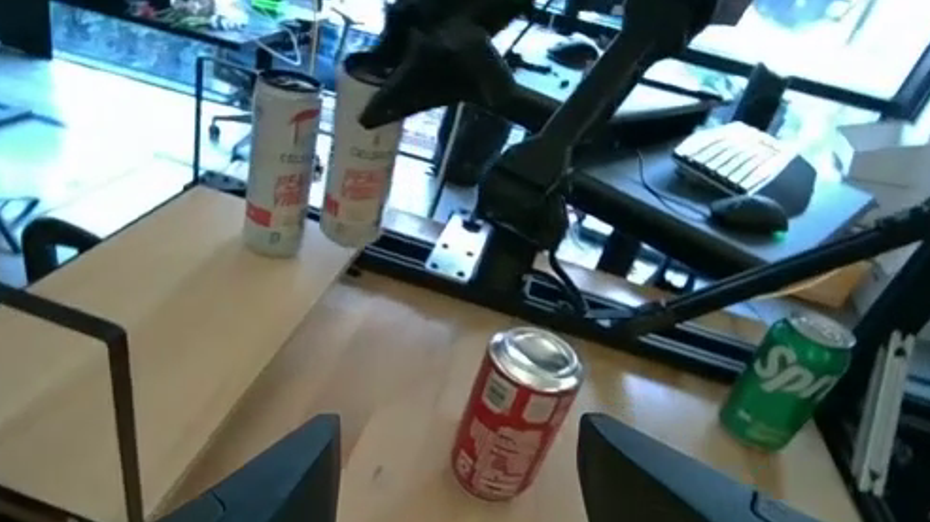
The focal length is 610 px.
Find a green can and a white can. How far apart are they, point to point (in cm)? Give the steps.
Green can: pixel (796, 369), depth ≈ 51.2 cm
White can: pixel (363, 146), depth ≈ 49.4 cm
Gap in the image plane ≈ 40.7 cm
Depth gap = 51.2 - 49.4 = 1.8 cm
Straight-line distance = √(gap in the image plane² + depth gap²) = √(40.7² + 1.8²) = 40.7 cm
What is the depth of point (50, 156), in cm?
270.4
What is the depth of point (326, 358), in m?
0.548
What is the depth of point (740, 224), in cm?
85.0
